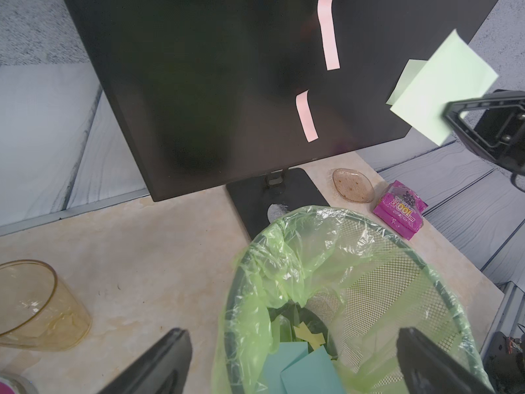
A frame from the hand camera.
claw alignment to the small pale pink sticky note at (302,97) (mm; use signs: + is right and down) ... 28, -71
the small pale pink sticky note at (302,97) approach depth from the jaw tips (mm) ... 281
